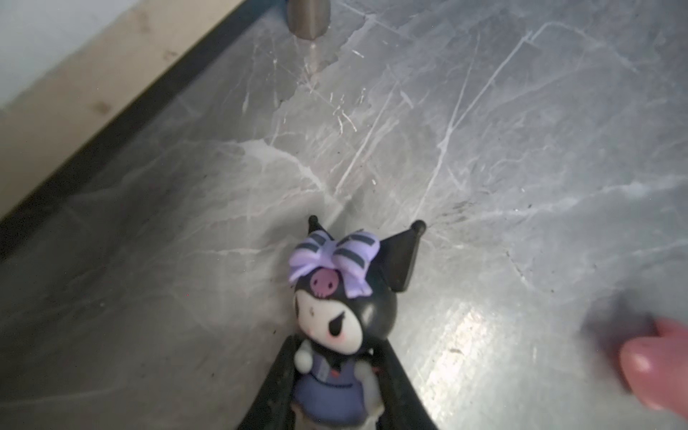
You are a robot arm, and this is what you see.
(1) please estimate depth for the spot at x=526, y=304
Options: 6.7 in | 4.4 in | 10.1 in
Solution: 4.4 in
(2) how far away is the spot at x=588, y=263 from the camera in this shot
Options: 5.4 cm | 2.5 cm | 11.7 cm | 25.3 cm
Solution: 11.7 cm
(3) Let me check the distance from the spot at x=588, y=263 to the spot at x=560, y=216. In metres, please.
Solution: 0.023 m
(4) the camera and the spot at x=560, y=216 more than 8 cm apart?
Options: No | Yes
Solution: Yes
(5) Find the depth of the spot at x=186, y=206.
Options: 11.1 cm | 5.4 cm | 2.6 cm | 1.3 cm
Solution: 11.1 cm
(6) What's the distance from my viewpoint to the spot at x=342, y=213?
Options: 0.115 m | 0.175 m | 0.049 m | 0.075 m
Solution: 0.115 m
